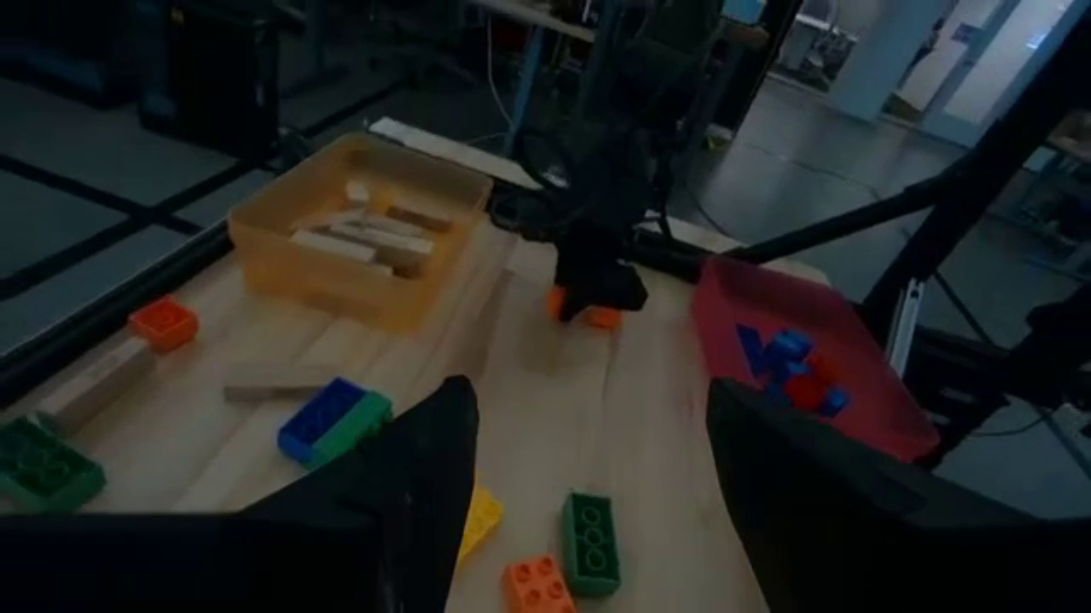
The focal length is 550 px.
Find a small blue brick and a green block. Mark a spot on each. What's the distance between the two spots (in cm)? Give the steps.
Small blue brick: pixel (331, 402), depth ≈ 39.8 cm
Green block: pixel (588, 544), depth ≈ 36.9 cm
Difference in the image plane ≈ 20.5 cm
Depth difference = 39.8 - 36.9 = 2.9 cm
Distance = √(difference in the image plane² + depth difference²) = √(20.5² + 2.9²) = 20.7 cm
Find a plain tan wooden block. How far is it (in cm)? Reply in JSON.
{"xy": [123, 366], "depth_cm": 37.7}
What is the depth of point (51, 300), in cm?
142.1
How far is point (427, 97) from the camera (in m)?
3.282
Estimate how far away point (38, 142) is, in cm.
193.3
